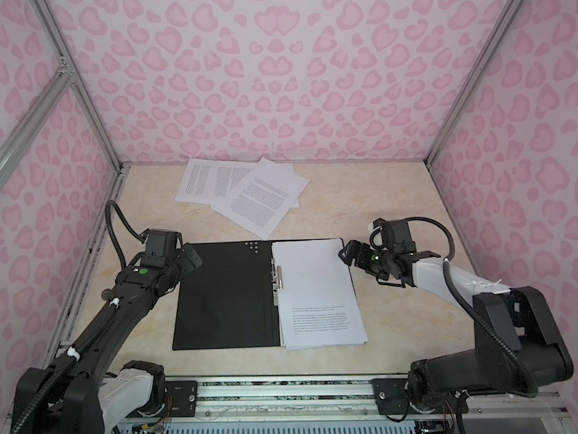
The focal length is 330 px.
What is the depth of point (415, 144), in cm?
121.4
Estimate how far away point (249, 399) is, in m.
0.761
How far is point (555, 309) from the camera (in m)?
0.765
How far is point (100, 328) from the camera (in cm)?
48.6
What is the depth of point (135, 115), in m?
1.109
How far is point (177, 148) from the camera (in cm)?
122.0
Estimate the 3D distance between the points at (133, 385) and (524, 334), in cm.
63.0
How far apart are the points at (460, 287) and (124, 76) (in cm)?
101.1
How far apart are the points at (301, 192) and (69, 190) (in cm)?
73.9
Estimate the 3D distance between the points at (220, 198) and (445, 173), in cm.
82.1
